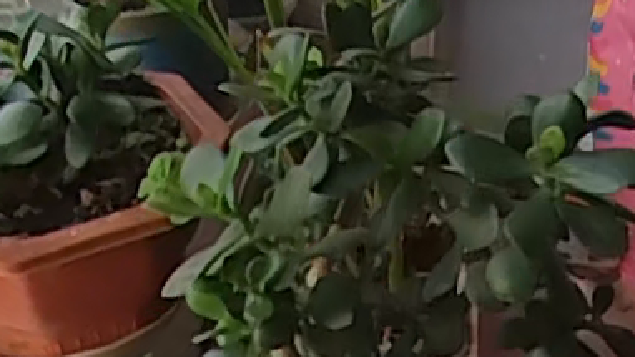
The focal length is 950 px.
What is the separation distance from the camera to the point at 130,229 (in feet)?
2.072

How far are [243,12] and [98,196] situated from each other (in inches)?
20.16

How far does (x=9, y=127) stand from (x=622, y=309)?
52.5cm

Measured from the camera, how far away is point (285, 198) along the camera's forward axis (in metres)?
0.536

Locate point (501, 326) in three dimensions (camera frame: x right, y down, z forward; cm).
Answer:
(12.6, 10.1, 64.5)

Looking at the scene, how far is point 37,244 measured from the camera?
0.609m

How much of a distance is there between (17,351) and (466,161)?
1.226 ft

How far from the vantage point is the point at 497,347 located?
0.657 m

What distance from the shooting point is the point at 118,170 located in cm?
71.8

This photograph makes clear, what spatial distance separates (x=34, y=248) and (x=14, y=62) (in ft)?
0.483

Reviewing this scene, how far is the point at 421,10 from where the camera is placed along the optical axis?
609 millimetres

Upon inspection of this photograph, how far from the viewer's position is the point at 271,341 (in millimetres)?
528

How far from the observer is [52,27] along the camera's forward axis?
677 mm

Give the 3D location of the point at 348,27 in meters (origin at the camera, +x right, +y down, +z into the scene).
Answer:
(0.021, -0.101, 0.635)

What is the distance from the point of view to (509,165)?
21.60 inches

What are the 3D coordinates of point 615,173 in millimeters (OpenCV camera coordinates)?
(165, -3, 517)
